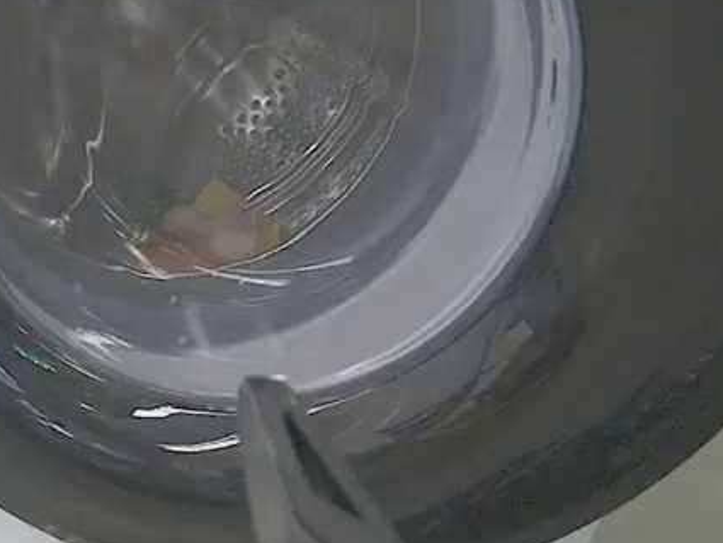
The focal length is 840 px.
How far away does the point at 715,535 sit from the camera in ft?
3.136

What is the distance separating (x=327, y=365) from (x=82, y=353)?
153 mm

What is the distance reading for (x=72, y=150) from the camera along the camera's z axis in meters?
0.477

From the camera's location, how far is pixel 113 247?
19.87 inches

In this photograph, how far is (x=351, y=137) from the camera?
0.519m

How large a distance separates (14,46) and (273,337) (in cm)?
23.7

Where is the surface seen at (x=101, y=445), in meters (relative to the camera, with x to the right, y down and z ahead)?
(-0.150, 0.104, 0.476)

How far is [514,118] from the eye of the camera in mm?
508

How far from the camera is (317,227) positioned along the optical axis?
1.756 ft

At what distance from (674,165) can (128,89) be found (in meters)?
0.278

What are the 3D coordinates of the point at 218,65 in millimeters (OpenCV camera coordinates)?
(-79, -117, 484)

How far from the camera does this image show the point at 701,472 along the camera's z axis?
41.52 inches

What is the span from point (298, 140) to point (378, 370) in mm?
147

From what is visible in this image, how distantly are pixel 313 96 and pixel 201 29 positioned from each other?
7.5cm

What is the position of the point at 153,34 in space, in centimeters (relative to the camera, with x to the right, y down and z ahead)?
(-11.3, -13.3, 46.7)

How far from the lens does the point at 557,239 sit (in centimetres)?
49.9

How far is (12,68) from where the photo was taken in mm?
443

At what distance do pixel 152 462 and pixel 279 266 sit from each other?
147mm
